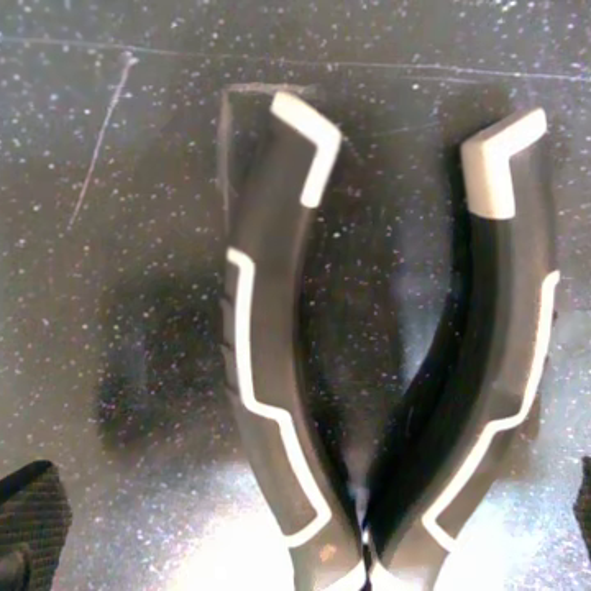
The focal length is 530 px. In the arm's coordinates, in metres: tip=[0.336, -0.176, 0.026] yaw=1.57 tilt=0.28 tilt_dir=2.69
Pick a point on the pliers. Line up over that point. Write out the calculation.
Pliers: at (437, 490)
Spot straight below the gripper: (311, 493)
Gap right in the picture: about 0.022 m
Gap up in the picture: about 0.002 m
Picture right, in the arm's axes = (cos(yaw), sin(yaw)) = (cos(1.57), sin(1.57)) = (0.001, 1.000)
Picture up, in the arm's axes = (-sin(yaw), cos(yaw)) = (-1.000, 0.001)
Move = gap right * picture right + gap up * picture up = 0.022 * (0.001, 1.000) + 0.002 * (-1.000, 0.001) = (-0.002, 0.022) m
Goal = tip + move = (0.336, -0.176) + (-0.002, 0.022) = (0.334, -0.154) m
Length of the move = sqrt((-0.002)^2 + 0.022^2) = 0.022 m
Lined up already (within 0.02 m)? 0.022 >= 0.02, so no
